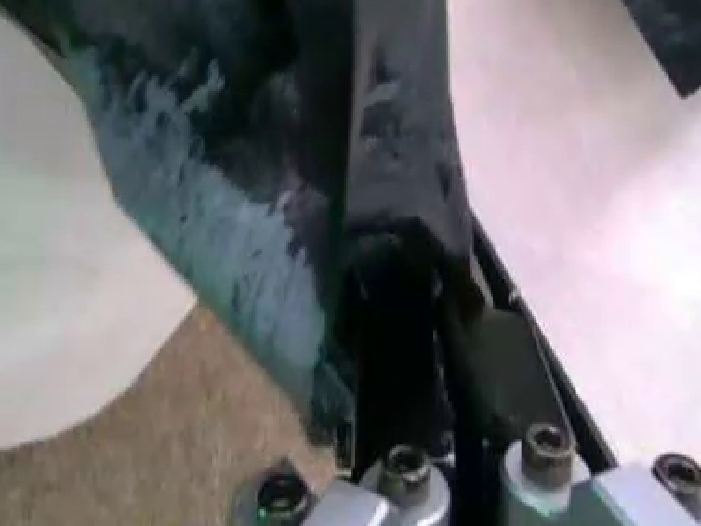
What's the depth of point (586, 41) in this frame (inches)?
17.3

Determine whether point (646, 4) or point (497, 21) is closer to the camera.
point (646, 4)

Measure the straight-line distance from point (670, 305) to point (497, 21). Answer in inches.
8.4

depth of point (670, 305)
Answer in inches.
18.3

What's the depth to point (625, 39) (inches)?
16.7

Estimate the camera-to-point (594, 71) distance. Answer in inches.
17.4

